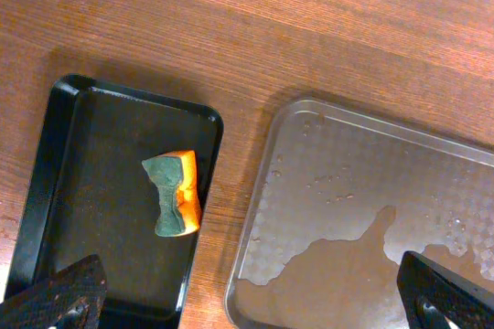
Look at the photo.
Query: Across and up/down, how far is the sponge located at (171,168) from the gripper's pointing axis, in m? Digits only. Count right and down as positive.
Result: -0.090, 0.074
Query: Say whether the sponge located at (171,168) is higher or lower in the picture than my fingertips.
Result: Higher.
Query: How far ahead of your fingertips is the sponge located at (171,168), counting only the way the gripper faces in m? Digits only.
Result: 0.218
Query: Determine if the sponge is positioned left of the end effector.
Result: Yes.
